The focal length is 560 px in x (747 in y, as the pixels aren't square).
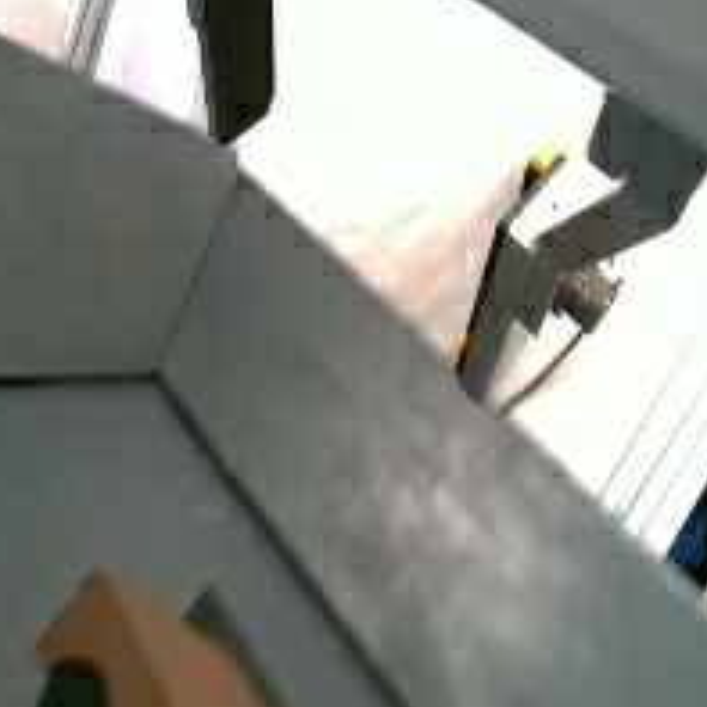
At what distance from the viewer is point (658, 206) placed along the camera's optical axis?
0.300 ft

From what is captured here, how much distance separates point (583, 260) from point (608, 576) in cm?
40.7

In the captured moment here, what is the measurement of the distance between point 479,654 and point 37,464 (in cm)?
33.1

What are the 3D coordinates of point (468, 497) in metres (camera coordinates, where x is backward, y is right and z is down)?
(-0.477, 0.095, 0.089)

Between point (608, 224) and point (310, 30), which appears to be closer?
point (608, 224)

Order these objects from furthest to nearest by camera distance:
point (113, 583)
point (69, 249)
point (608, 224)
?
point (69, 249) > point (113, 583) > point (608, 224)

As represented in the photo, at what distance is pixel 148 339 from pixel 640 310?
466 mm

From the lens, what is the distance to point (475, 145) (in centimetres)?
61.0

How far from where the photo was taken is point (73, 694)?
0.766ft

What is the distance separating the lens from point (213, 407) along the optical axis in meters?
0.510

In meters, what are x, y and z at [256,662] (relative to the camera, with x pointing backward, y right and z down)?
(-0.313, -0.054, 0.129)

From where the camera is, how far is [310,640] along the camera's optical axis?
40.9 cm

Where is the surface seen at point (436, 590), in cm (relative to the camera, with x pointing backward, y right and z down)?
(-44.1, 6.3, 13.7)

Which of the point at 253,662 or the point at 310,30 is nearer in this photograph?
the point at 253,662

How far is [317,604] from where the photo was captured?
1.451ft

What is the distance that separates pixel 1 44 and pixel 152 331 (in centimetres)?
21.7

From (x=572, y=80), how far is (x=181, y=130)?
40.1cm

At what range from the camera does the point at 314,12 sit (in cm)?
70.0

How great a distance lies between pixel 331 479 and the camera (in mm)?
480

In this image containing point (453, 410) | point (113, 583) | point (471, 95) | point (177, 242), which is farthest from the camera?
point (471, 95)

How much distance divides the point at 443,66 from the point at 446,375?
269 millimetres

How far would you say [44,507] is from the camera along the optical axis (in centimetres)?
34.8

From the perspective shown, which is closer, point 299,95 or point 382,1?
point 382,1
